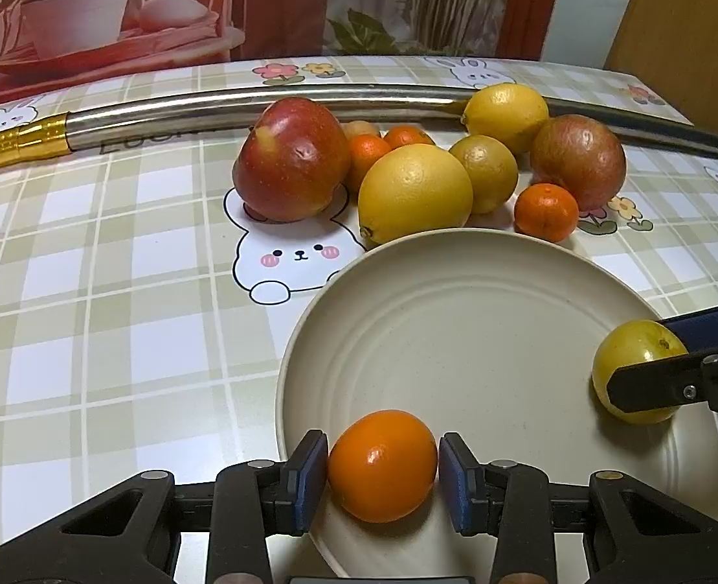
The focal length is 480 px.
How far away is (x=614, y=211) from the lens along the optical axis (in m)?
0.315

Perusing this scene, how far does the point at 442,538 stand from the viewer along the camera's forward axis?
0.158 metres

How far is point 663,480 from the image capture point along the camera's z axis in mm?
176

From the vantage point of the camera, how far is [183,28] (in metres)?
0.527

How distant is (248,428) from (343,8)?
0.600 m

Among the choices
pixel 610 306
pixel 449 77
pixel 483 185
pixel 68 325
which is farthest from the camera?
pixel 449 77

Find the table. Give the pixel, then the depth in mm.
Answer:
[66, 358], 192 mm

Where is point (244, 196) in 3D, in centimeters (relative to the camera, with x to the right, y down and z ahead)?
(-5.9, -5.0, 24.3)

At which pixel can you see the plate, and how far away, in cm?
(474, 306), 22.9 cm

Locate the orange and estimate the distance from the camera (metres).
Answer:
(383, 466), 0.135 metres

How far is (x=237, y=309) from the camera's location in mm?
221

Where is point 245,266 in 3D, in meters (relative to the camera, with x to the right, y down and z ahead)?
(-0.057, -0.013, 0.240)

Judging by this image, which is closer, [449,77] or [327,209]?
[327,209]

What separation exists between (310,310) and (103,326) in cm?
10.3

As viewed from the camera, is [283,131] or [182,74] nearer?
[283,131]

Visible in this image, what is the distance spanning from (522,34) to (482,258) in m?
0.638

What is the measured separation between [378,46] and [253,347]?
1.926 feet

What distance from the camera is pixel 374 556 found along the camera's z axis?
0.487 feet

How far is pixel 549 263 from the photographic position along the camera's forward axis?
0.235 meters

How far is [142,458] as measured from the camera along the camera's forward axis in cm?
16.8
